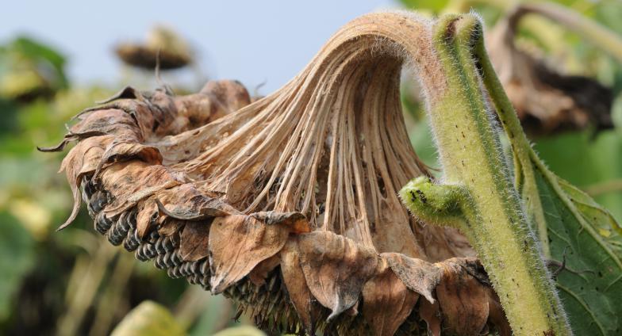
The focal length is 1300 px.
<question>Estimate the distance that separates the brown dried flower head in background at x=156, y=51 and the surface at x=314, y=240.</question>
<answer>1.730 m</answer>
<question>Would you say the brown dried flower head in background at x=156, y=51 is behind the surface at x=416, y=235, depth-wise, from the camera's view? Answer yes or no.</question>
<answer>Yes</answer>
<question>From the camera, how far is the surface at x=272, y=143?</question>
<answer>0.926 m</answer>
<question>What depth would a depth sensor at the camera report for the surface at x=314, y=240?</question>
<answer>0.825 m</answer>
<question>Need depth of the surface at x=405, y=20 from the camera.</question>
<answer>0.885 m</answer>
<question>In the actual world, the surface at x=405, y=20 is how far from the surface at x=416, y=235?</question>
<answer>0.152 m</answer>
